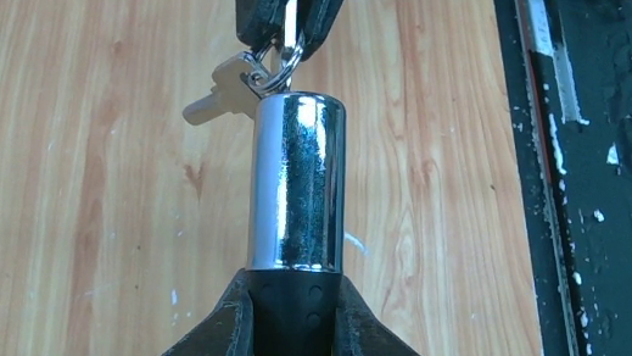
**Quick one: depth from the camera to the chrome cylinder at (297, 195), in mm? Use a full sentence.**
The camera sees the chrome cylinder at (297, 195) at a depth of 111 mm.

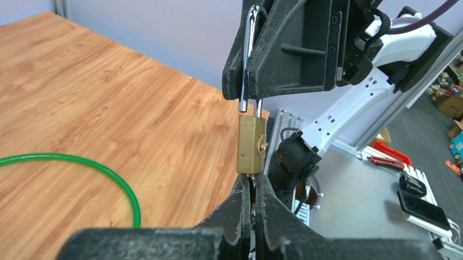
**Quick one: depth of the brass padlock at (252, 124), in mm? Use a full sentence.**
The camera sees the brass padlock at (252, 124) at a depth of 123 mm.

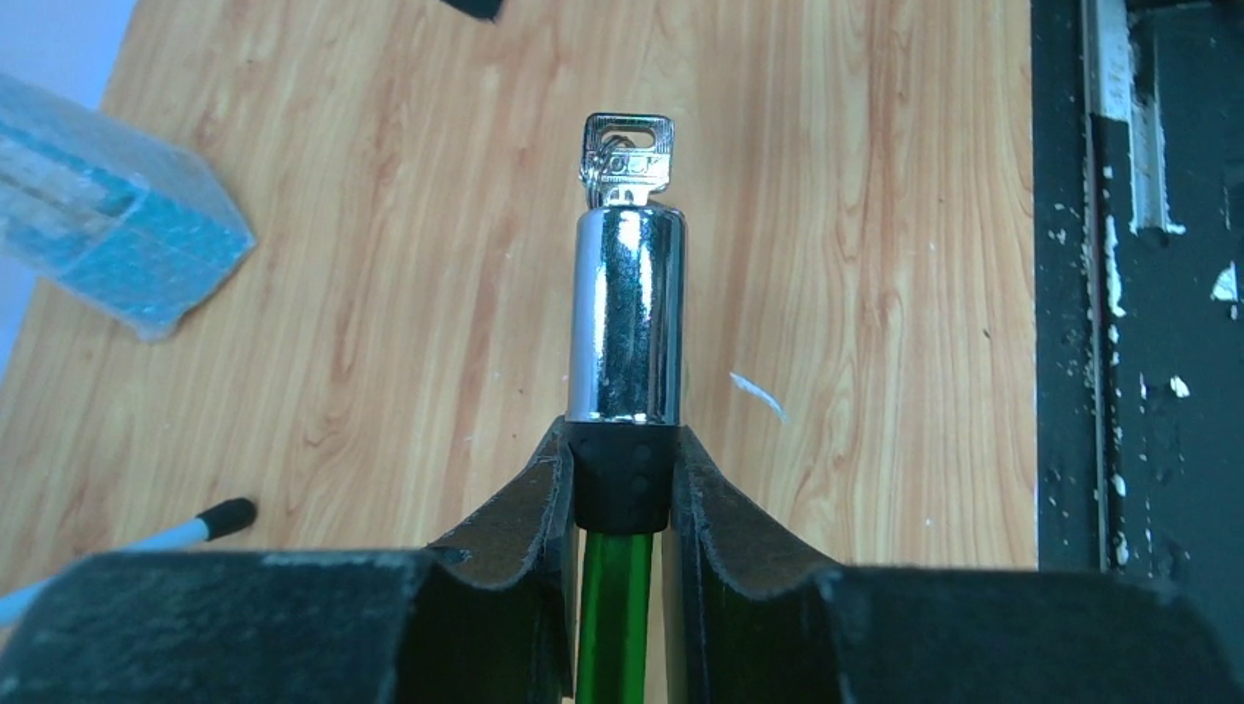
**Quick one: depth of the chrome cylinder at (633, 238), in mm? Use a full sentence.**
The camera sees the chrome cylinder at (633, 238) at a depth of 112 mm.

